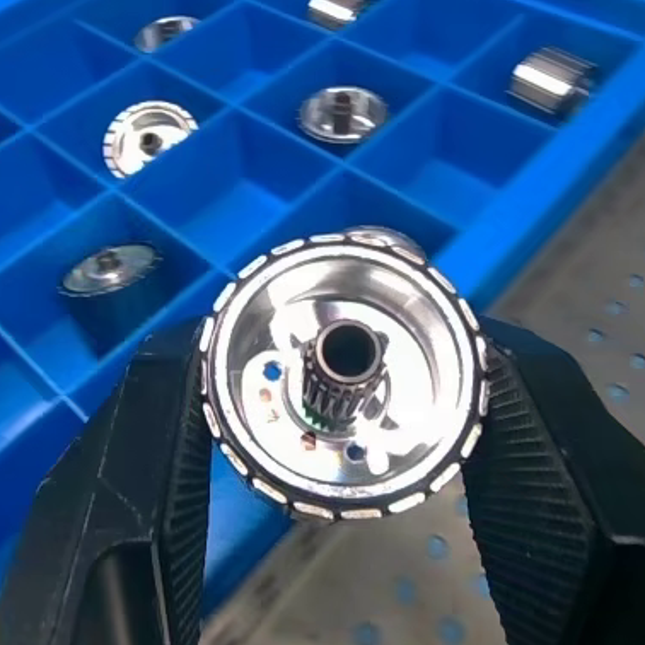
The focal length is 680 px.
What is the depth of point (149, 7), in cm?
32.9
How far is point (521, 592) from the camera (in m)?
0.071
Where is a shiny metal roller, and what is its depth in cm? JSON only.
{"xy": [340, 372], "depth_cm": 8.4}
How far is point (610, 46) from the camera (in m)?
0.261
